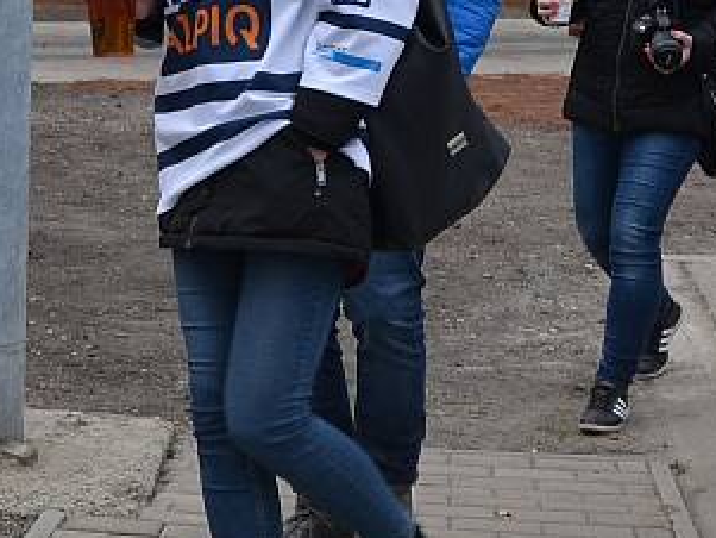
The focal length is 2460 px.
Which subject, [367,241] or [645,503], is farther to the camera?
[645,503]

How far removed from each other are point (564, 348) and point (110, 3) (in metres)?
3.68

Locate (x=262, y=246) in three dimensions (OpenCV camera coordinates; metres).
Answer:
(-0.14, -0.03, 3.71)

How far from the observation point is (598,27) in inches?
241

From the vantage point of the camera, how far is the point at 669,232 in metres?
9.29

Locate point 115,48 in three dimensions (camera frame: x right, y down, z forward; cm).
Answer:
(-39, -35, 392)

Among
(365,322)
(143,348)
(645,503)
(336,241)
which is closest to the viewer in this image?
(336,241)

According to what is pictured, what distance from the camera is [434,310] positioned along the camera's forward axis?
306 inches

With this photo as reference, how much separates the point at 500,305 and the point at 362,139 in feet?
13.4

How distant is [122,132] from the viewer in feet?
36.8

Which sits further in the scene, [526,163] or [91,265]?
[526,163]

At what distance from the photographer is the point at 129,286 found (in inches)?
311

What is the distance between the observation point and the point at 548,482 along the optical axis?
581 cm

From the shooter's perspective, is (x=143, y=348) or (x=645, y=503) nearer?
(x=645, y=503)

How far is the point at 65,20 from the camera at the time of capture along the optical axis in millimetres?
15702

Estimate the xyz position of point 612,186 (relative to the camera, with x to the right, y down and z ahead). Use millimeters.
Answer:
(648, -208, 6244)

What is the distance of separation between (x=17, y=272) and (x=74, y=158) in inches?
196

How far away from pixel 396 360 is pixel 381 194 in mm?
1015

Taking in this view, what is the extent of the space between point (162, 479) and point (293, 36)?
2108 mm

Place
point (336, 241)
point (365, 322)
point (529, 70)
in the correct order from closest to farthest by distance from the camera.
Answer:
point (336, 241), point (365, 322), point (529, 70)

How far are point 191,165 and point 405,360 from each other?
1141 millimetres

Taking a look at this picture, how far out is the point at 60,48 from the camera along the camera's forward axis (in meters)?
14.4

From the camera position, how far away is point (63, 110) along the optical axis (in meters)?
11.8
